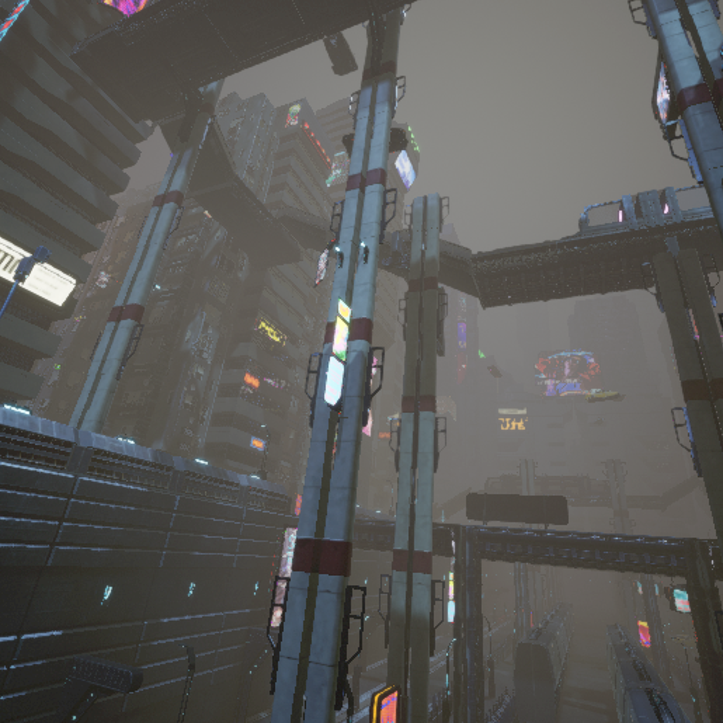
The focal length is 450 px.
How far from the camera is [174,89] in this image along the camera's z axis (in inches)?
1358

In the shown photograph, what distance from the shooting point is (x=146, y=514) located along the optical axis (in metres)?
24.1

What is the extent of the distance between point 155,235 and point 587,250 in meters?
29.0

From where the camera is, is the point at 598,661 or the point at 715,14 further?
the point at 598,661

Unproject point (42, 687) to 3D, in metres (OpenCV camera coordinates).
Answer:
(-12.78, 13.00, 19.45)

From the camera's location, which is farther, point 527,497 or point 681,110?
point 527,497

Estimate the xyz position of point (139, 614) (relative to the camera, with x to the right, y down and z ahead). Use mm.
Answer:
(-11025, 12488, 23699)

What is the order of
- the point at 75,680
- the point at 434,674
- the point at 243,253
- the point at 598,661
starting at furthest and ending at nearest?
the point at 598,661, the point at 243,253, the point at 434,674, the point at 75,680

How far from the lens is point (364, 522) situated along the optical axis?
35005 mm

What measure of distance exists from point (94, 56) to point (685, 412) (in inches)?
1774

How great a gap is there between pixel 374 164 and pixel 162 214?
15.7 m

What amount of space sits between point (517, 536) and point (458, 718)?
10906 mm

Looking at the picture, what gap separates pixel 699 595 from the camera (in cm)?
2545

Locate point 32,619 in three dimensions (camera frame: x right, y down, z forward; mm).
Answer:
(-13215, 10321, 19326)

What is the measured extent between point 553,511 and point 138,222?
54.1 meters

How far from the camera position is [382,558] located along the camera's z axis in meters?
50.7

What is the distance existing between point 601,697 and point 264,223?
189 ft

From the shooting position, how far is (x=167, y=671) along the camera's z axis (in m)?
24.8

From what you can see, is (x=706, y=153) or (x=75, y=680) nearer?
(x=706, y=153)

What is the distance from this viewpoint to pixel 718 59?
56.9ft

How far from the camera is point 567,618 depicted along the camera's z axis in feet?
218

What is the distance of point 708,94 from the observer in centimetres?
1690

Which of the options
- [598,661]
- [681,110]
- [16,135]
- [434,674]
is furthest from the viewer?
[598,661]
